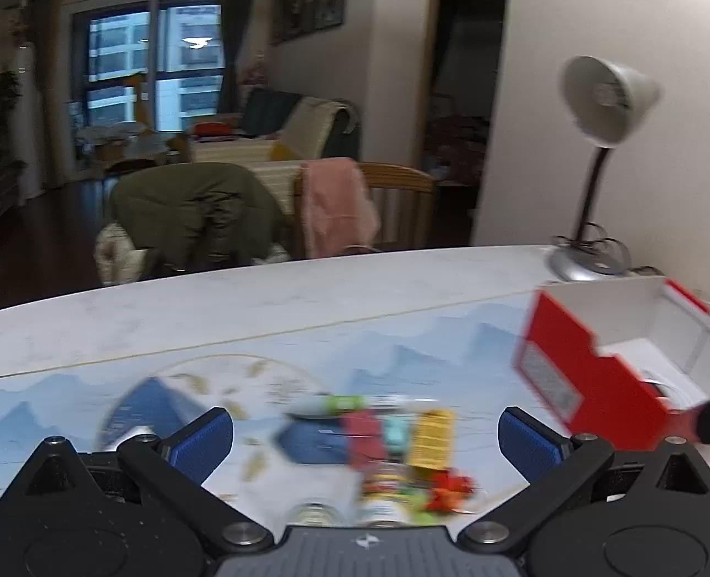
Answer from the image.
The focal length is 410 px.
The distance of the red box near column 591, row 386 from the yellow carton near column 428, row 435 is about 0.17 m.
In terms of distance to the camera, between the point at column 633, row 437 and the red box near column 591, row 386 the larger belongs to the red box near column 591, row 386.
Seen from the camera, the marker near column 331, row 404 lies at a depth of 0.37 m.
From the lens, the point at column 342, row 354 is about 0.48 m away.
The yellow carton near column 428, row 435 lies at roughly 0.34 m from the camera.
